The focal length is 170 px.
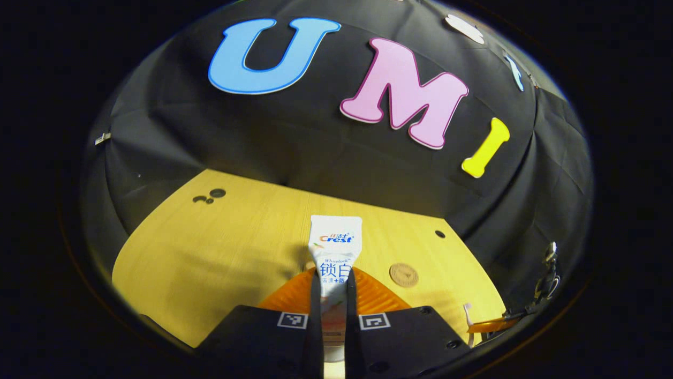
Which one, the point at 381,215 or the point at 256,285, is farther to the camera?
the point at 381,215

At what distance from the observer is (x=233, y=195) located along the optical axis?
0.463 m

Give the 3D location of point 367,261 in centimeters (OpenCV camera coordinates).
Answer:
(7.8, 20.4, 39.1)

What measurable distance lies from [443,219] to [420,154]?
48.0 centimetres

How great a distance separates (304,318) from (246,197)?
19.41 inches

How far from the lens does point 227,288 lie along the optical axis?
0.214m

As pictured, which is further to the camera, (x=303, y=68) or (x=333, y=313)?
(x=303, y=68)

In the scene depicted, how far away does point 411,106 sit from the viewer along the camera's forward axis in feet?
1.252

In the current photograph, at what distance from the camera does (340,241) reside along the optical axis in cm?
14.2

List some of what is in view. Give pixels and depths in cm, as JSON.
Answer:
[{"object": "yellow wooden desk", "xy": [219, 254], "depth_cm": 27.1}, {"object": "round brown coaster", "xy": [403, 275], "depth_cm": 36.6}, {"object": "white toothpaste tube", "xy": [335, 246], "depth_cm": 13.9}]

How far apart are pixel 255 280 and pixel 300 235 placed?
17.8cm

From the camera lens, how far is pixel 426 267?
0.410 meters

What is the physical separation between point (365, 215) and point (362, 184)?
12.2 centimetres

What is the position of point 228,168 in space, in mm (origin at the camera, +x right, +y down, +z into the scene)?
(-386, -91, 521)

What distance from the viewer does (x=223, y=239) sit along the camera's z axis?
1.017 ft

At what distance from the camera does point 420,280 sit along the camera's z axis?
1.167ft

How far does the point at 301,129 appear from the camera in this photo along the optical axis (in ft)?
1.421

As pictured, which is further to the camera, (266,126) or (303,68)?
(266,126)
